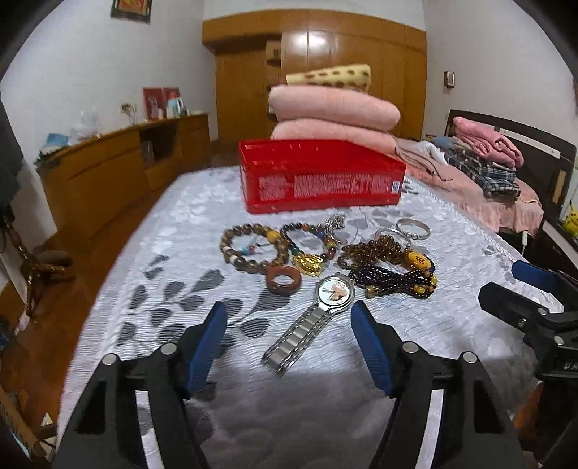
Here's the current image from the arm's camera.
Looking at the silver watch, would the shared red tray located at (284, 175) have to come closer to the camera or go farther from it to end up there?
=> closer
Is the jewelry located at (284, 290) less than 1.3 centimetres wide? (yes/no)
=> no
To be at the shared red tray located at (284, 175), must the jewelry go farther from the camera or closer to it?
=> farther
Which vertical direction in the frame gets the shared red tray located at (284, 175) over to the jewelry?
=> down
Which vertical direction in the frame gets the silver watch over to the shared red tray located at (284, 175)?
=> up
